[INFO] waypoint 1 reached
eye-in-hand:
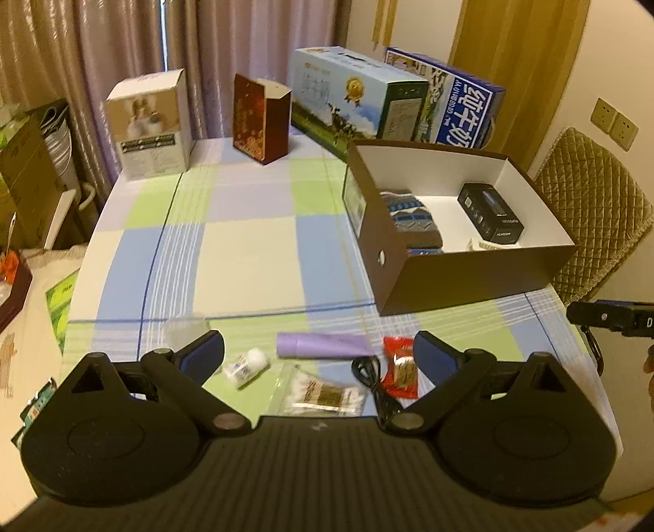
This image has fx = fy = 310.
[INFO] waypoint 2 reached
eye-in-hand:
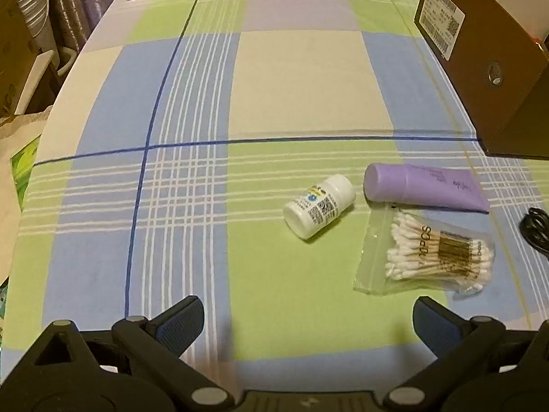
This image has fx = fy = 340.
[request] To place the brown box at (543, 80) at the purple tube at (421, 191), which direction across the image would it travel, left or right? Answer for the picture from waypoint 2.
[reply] left
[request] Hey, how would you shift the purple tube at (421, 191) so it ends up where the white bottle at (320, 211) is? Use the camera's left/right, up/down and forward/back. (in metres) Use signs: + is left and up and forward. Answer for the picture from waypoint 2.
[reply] 0.077, -0.016, -0.023
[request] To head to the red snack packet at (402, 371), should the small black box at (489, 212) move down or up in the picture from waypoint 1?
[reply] down
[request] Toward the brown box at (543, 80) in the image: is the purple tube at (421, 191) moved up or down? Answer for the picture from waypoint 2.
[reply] up
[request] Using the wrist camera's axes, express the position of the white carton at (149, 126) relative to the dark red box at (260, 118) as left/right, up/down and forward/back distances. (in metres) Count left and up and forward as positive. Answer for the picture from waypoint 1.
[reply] 0.197, -0.017, -0.058
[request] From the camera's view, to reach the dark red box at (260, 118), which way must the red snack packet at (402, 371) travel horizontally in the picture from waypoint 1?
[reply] left
